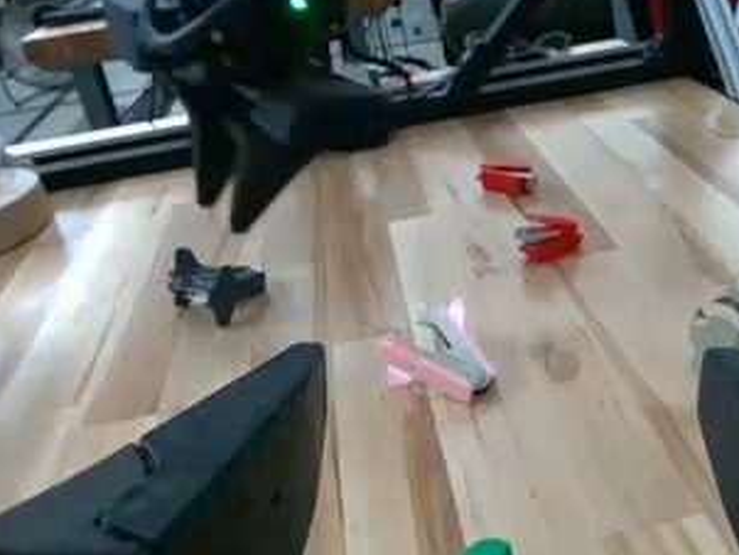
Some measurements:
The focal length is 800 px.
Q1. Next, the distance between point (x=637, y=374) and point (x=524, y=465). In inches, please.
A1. 3

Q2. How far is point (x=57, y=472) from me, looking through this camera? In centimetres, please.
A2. 39

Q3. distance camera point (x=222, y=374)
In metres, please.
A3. 0.43

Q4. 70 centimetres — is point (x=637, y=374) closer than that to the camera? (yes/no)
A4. yes

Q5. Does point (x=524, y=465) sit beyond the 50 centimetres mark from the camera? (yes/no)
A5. no

